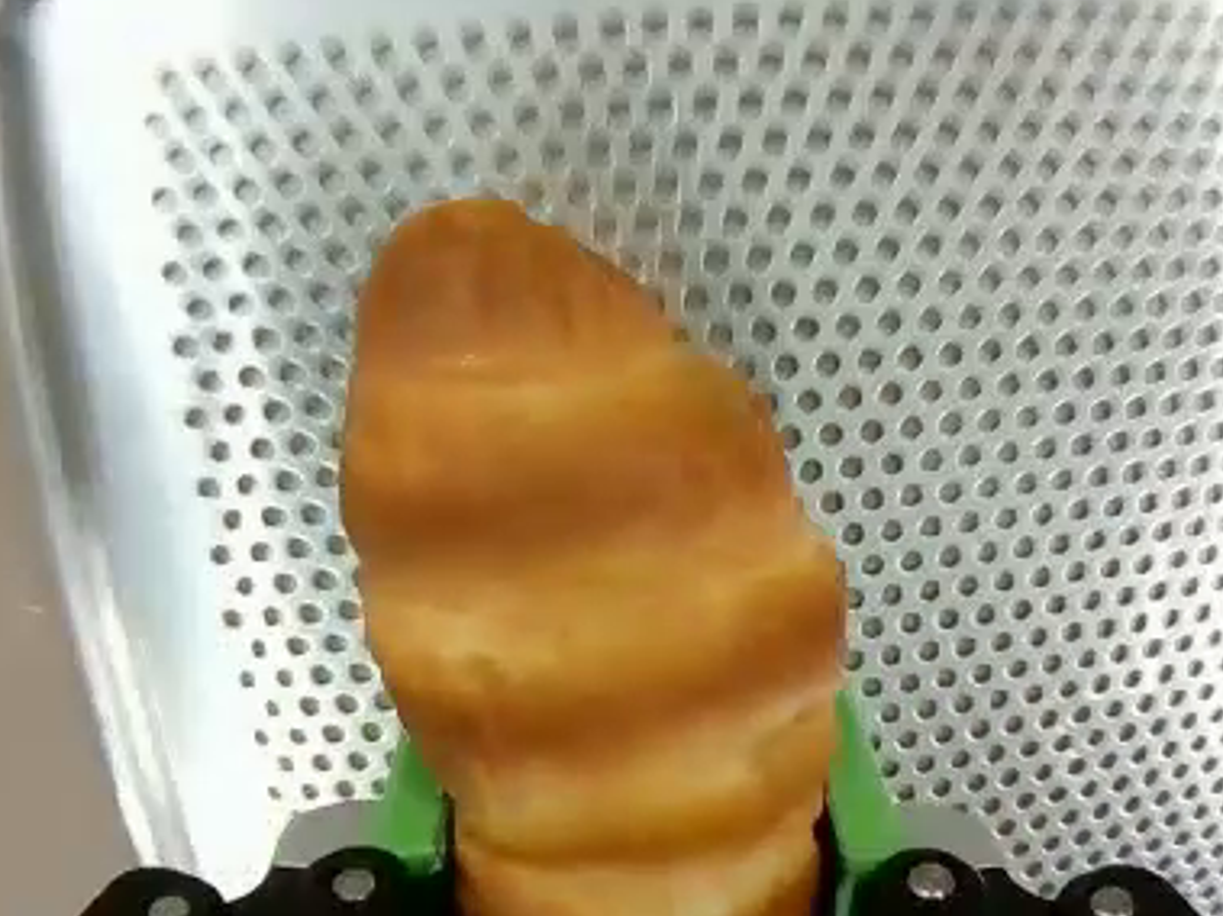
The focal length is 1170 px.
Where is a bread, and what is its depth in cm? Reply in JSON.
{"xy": [598, 575], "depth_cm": 10.6}
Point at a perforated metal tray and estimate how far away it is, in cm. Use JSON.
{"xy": [1063, 179], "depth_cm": 20.9}
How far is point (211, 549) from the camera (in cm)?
22.0
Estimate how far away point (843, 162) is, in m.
0.21
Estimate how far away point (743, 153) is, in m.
0.20
